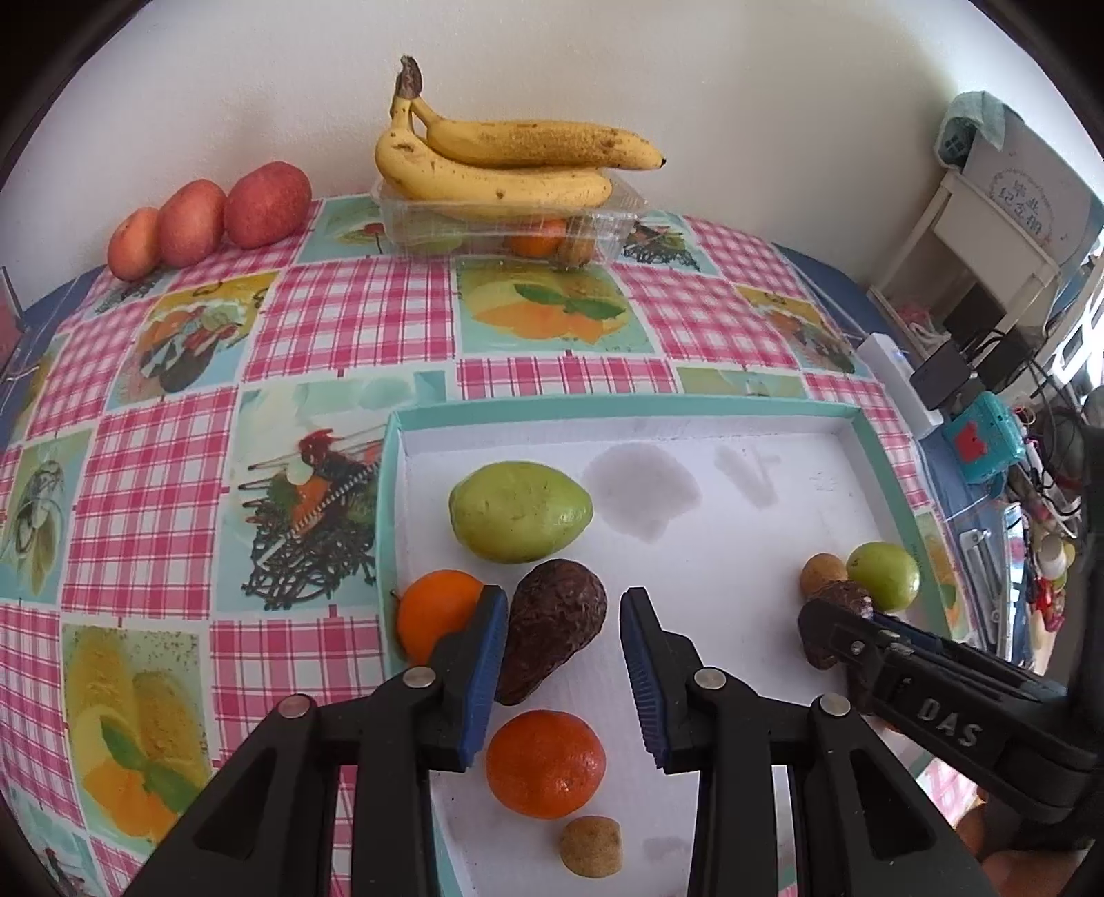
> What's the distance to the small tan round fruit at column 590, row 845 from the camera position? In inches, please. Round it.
I'd say 4 in.
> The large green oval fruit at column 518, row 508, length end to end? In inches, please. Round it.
I'd guess 2 in.
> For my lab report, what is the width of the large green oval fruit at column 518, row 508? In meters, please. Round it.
I'd estimate 0.04 m.
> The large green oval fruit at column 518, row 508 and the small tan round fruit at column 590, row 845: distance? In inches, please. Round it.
approx 5 in
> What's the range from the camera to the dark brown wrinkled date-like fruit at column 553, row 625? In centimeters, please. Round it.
Roughly 12 cm.
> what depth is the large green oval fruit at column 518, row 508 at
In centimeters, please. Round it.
Maybe 14 cm.
